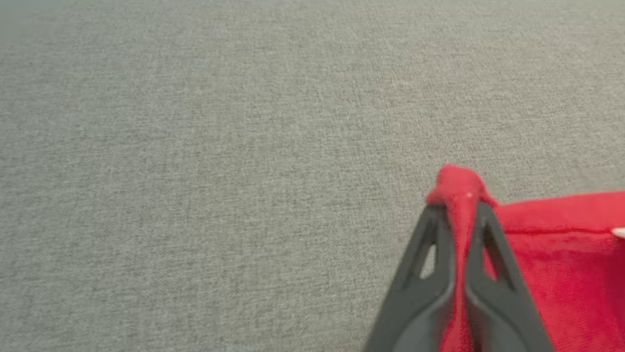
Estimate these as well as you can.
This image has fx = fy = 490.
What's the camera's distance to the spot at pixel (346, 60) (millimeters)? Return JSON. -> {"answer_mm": 261}
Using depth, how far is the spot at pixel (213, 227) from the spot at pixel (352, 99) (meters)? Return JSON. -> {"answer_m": 0.089}
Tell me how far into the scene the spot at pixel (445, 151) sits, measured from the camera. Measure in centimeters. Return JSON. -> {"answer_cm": 20.8}
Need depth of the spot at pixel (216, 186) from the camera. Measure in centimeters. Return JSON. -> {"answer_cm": 20.5}
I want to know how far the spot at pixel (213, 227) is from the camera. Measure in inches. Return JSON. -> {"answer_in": 7.5}
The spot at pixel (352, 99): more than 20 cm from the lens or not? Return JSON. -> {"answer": true}
